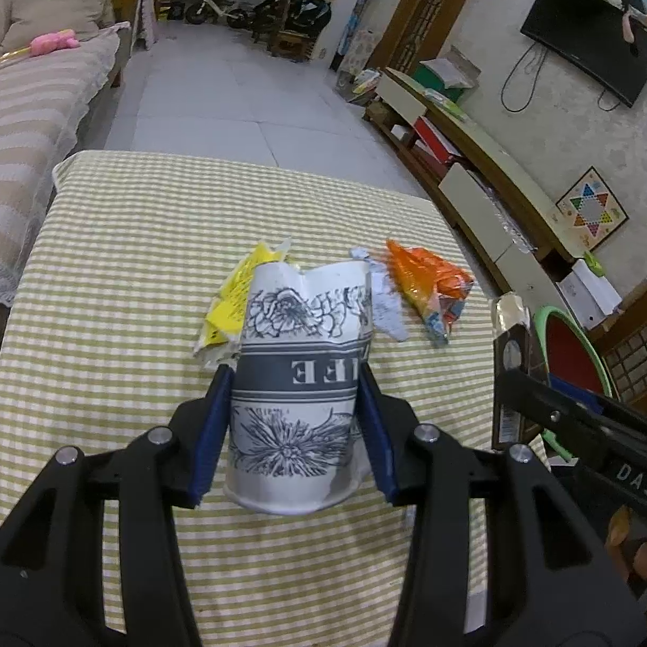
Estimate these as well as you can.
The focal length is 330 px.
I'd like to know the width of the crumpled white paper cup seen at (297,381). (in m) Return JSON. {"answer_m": 0.040}
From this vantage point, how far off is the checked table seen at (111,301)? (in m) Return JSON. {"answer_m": 0.234}
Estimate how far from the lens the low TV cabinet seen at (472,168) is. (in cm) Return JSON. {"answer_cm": 131.5}
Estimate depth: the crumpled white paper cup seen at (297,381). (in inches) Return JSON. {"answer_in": 3.8}
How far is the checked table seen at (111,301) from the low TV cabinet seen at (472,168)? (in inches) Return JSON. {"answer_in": 62.2}
